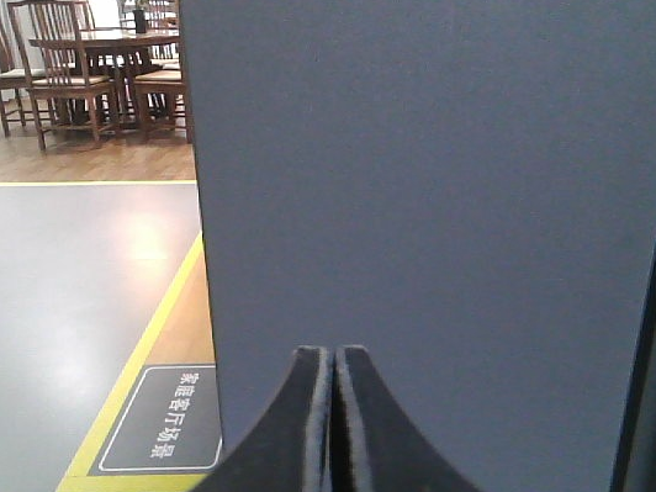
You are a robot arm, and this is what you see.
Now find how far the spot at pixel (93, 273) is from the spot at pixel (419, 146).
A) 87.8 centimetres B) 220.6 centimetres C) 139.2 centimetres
B
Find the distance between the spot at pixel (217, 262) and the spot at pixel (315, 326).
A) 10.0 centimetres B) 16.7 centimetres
A
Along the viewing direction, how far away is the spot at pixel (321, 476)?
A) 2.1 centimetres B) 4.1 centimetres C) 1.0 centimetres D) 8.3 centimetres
D
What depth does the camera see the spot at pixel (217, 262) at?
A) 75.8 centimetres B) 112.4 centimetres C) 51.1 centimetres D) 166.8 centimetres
C
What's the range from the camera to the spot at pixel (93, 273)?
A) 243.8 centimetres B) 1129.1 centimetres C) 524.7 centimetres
A
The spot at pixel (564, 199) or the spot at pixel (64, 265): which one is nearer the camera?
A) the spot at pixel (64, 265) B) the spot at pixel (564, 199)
B
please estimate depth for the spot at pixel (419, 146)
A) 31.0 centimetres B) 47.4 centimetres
B
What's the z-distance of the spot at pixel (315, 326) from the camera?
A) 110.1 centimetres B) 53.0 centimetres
B
